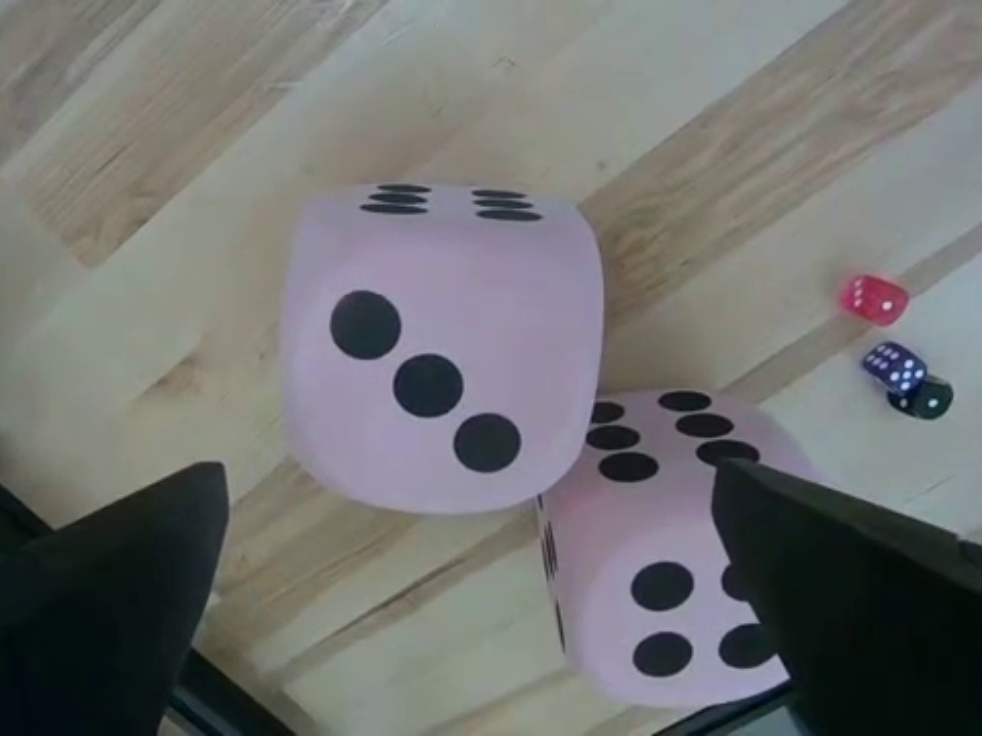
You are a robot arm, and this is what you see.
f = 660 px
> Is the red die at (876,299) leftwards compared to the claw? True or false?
false
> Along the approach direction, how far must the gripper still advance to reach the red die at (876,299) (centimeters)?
12.2 centimeters
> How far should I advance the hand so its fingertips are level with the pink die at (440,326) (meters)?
0.055 meters
